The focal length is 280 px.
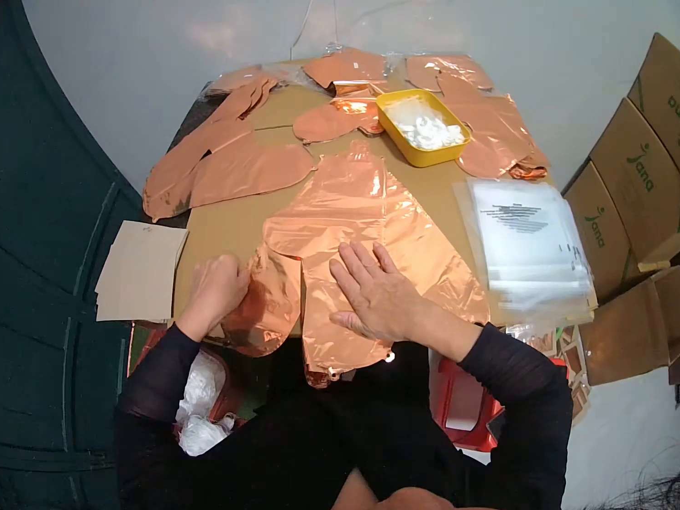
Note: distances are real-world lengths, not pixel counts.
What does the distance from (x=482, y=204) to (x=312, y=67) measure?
23.67 inches

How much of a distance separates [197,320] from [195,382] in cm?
80.3

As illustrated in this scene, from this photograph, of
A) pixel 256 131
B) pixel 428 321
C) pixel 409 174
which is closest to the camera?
pixel 428 321

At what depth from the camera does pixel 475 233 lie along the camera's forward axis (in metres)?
0.43

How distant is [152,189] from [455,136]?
26.06 inches

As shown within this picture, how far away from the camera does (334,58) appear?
0.69 m

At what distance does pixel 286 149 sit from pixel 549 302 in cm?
56.6

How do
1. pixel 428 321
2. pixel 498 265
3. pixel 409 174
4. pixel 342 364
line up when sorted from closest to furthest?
pixel 428 321 < pixel 342 364 < pixel 498 265 < pixel 409 174

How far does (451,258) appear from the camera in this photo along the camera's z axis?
1.362 feet

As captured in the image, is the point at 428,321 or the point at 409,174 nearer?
the point at 428,321

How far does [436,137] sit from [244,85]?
55.4 centimetres

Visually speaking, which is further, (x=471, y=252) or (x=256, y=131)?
(x=256, y=131)

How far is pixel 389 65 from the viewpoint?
65.1 cm

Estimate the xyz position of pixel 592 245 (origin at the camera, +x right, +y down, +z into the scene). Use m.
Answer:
(1.309, -0.040, 1.007)

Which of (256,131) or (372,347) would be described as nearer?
(372,347)

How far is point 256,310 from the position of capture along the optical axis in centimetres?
40.1

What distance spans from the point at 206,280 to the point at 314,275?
0.15 meters

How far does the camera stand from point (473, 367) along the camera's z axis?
0.30 metres

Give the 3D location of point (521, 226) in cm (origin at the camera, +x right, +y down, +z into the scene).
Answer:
(32.5, -5.0, 42.6)

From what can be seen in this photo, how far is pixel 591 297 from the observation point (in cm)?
35.6

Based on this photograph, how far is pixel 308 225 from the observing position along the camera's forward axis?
0.45 metres

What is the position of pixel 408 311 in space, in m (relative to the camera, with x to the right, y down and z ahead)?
(0.083, 0.069, 0.331)

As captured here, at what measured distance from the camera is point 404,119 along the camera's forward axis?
500mm
